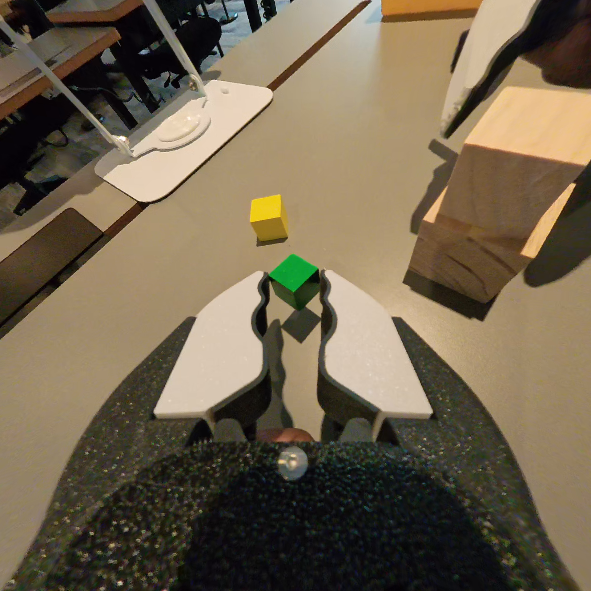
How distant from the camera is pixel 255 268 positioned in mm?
205

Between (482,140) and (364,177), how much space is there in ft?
0.45

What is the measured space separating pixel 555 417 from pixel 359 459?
0.14 metres

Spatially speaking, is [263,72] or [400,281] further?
[263,72]

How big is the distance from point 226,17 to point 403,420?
4.61 meters

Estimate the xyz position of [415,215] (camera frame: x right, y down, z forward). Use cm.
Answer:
(9.3, -6.3, 19.3)

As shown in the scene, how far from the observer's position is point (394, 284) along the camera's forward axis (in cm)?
17.2

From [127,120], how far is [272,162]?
5.892ft

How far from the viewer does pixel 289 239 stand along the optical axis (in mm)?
210

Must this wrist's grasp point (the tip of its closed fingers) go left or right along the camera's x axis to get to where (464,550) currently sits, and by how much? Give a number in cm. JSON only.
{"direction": "right", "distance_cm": 2.7}

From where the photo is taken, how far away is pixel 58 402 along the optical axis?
18.6 centimetres

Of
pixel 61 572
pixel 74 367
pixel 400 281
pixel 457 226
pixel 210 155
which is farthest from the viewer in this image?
pixel 210 155

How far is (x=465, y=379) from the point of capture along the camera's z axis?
0.450 ft

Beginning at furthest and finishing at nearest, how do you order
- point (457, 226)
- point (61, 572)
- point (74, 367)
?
point (74, 367) > point (457, 226) > point (61, 572)

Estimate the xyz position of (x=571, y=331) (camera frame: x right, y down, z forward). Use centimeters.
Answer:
(15.2, 2.0, 13.6)

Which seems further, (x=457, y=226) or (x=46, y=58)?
(x=46, y=58)

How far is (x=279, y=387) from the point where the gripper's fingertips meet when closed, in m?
0.07

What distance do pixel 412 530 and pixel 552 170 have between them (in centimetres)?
11.9

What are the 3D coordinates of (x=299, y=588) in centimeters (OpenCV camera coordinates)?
(0.1, 4.3, 3.6)

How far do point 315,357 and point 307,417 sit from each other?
0.04m

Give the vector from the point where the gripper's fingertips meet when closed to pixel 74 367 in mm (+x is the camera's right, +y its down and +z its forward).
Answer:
(-176, 67, 54)

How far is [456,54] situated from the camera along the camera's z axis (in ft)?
0.90

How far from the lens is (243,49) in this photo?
421mm

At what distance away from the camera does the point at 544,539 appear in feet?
0.15

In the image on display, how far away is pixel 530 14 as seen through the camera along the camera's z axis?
105 millimetres

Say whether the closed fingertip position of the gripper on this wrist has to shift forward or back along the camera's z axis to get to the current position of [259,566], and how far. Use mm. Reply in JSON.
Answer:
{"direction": "back", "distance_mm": 106}

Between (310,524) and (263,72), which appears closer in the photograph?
(310,524)
